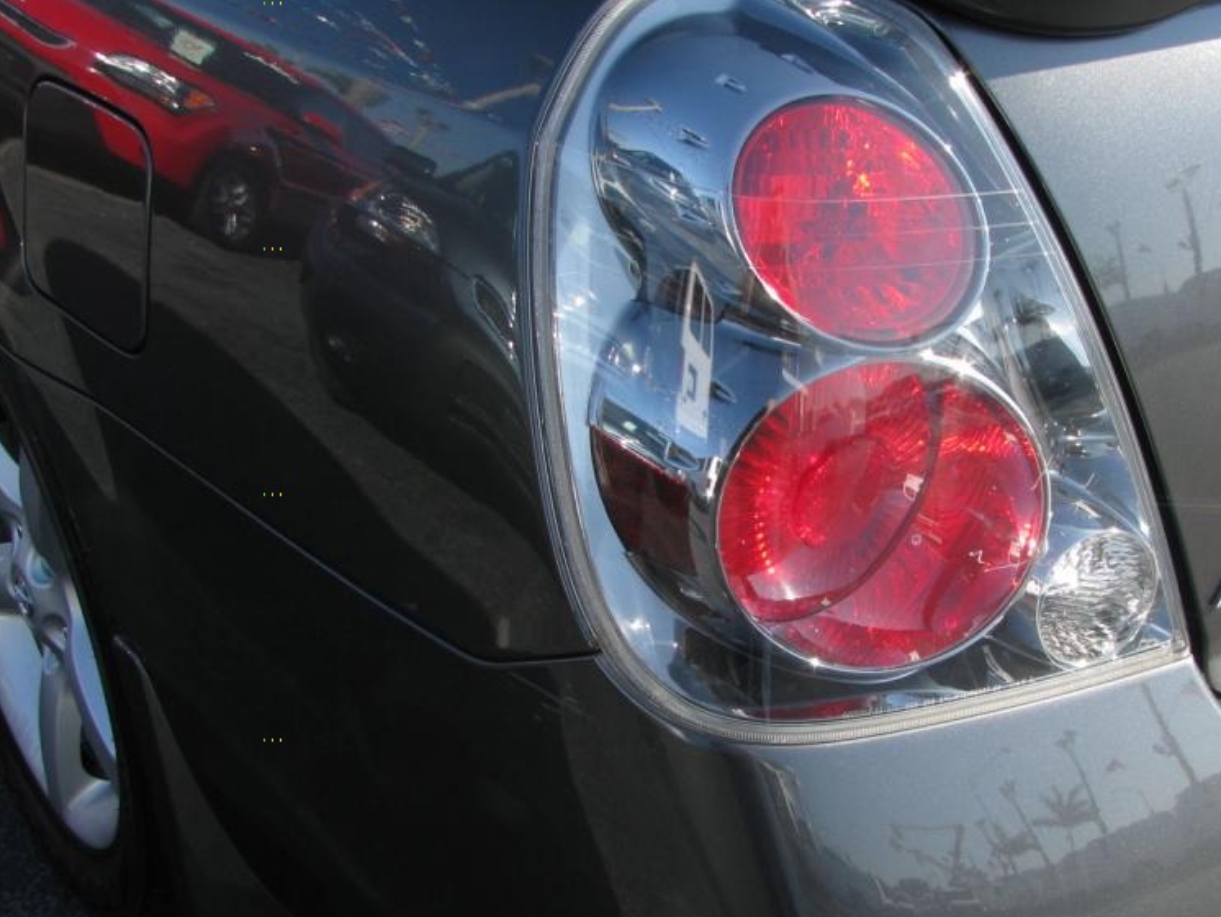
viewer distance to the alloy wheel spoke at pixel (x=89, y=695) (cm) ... 210.2
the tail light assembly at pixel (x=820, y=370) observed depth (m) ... 1.425
